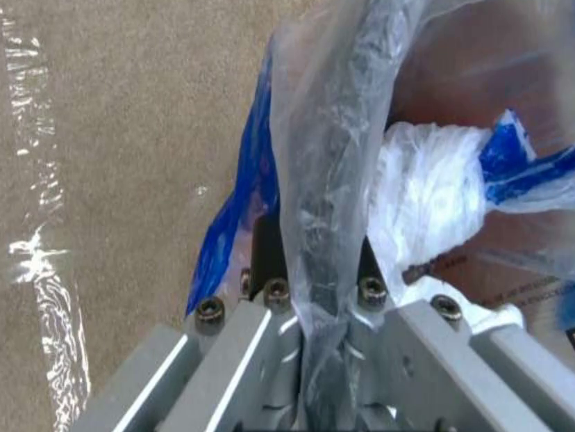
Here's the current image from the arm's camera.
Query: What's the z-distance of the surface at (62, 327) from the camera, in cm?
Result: Its depth is about 34.8 cm.
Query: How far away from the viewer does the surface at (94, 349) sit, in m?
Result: I'd say 0.354 m.
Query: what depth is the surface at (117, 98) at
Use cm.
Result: Approximately 39.1 cm.
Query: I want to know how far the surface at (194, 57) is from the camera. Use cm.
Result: Approximately 42.4 cm.
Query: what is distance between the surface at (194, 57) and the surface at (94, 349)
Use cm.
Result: About 28.3 cm.
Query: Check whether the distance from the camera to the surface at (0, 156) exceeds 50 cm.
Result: No
